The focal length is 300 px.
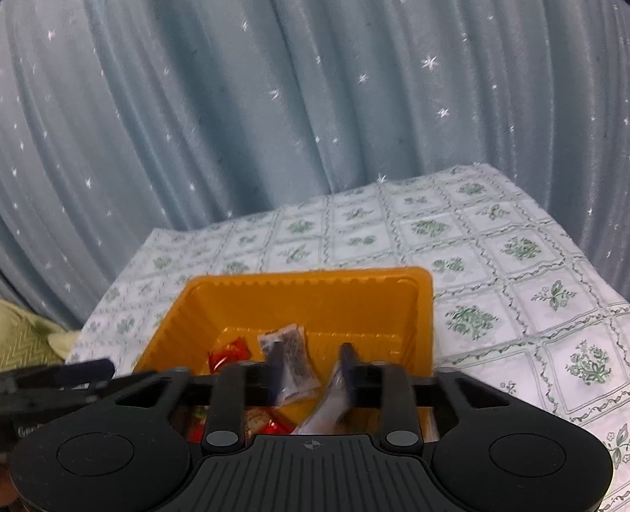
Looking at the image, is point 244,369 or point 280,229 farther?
point 280,229

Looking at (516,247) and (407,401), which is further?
(516,247)

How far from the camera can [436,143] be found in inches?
21.61

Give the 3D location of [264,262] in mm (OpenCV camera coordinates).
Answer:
(-76, 10, 464)

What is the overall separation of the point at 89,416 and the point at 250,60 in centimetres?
55.4

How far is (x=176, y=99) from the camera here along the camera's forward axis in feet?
1.742

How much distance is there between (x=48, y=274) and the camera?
2.650ft

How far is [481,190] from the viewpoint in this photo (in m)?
0.449

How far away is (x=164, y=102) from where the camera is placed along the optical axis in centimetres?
53.0

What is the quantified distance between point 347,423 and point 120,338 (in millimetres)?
391

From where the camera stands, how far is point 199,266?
0.518 metres

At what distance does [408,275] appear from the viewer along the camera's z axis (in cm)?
25.4

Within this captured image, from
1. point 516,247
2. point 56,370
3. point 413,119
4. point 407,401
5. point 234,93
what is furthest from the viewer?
point 413,119

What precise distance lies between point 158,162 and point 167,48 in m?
0.263

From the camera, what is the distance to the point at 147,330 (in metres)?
0.412

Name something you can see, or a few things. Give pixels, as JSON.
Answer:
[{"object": "clear packet", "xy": [327, 407]}]

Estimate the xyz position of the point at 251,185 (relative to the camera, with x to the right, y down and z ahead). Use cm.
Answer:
(-14.2, -16.1, 67.4)

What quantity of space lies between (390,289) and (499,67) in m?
0.586
